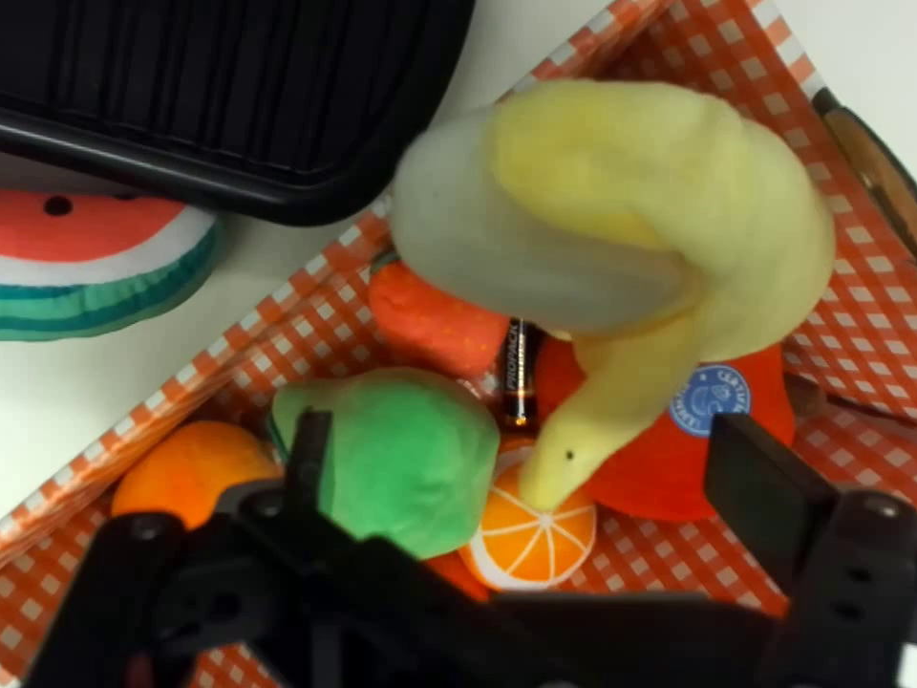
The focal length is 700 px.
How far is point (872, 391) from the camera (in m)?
0.230
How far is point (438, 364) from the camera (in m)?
0.235
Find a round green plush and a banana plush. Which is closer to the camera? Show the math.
Round green plush: at (415, 431), depth ≈ 20.5 cm
Banana plush: at (610, 211), depth ≈ 12.5 cm
Comparison: 12.5 < 20.5
Closer to the camera: banana plush
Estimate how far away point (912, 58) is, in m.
0.257
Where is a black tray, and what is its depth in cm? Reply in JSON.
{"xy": [245, 106], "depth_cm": 24.7}
